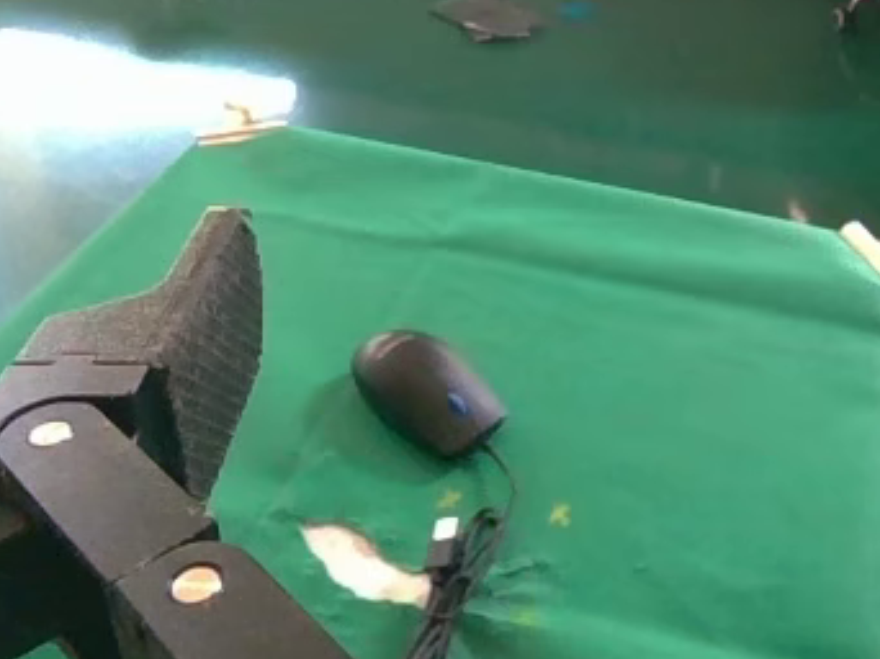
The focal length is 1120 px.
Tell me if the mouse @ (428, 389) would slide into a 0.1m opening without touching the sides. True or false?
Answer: True.
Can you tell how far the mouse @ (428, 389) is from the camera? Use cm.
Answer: 65.8
